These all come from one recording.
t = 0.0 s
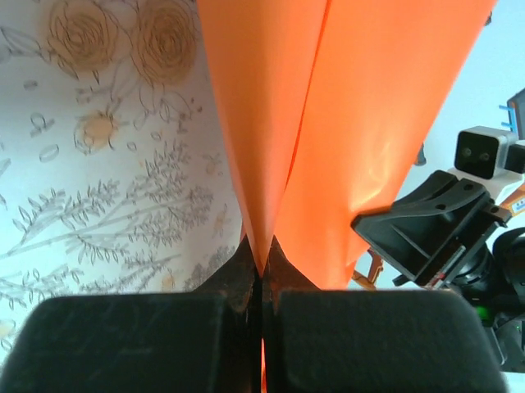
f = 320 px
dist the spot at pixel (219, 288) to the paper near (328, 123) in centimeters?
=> 13.9cm
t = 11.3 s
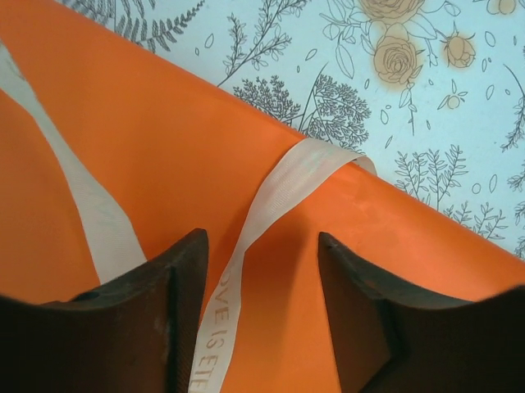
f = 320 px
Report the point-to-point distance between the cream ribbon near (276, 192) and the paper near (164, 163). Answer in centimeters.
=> 5.5cm
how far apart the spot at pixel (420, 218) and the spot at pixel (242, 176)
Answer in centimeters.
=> 9.4cm
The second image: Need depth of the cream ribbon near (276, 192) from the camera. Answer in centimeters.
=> 15.2cm
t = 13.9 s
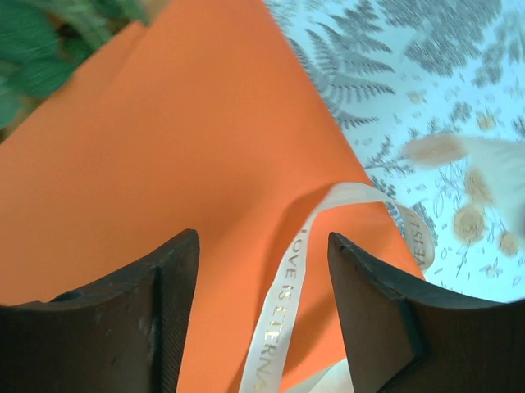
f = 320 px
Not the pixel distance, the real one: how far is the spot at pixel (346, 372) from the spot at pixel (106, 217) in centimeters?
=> 20.6cm
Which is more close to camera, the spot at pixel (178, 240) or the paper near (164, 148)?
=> the spot at pixel (178, 240)
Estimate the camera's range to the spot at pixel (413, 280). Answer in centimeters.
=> 8.7cm
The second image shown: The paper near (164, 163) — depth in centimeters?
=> 15.4cm
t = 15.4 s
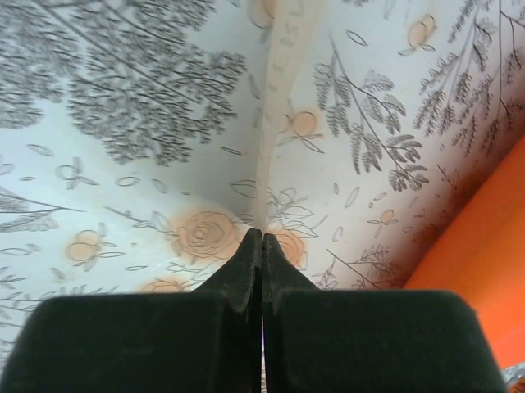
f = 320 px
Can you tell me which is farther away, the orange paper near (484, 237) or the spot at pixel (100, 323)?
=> the orange paper near (484, 237)
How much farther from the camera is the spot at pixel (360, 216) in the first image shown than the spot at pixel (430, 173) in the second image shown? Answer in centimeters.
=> 5.4cm
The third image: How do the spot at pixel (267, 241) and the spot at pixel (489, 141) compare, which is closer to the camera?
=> the spot at pixel (267, 241)
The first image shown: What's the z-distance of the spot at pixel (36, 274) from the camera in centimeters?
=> 14.8cm
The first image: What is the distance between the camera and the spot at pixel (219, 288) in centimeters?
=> 8.2cm
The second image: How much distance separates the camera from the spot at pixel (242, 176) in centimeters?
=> 15.7cm
